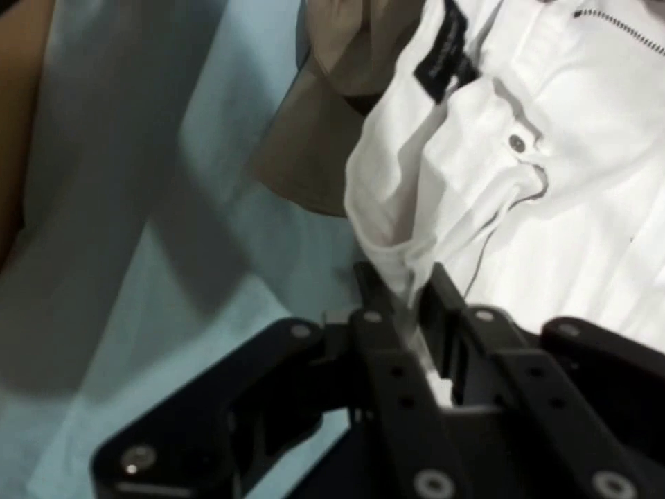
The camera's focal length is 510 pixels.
the spot at pixel (397,346) observed depth (meters): 0.117
the spot at pixel (472,470) vs the spot at pixel (143,261) farther: spot at pixel (143,261)
sensor-to-spot at pixel (556,400) distance (meters): 0.093
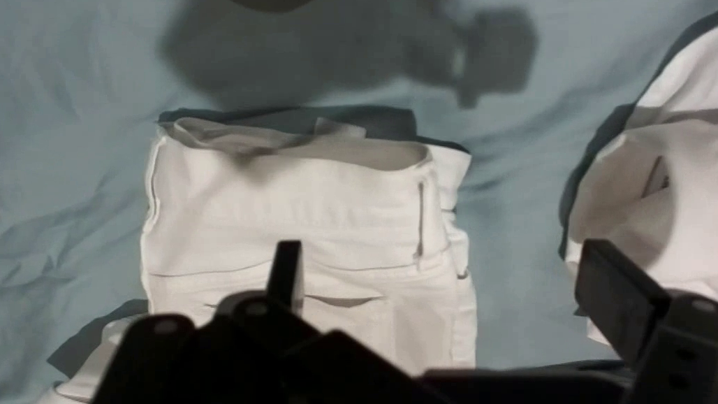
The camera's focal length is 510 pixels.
the spot at pixel (301,192) observed depth (meters): 0.256
the spot at pixel (487,381) vs the spot at pixel (683,125) farther: spot at pixel (683,125)
sensor-to-spot at pixel (566,325) distance (meters): 0.341
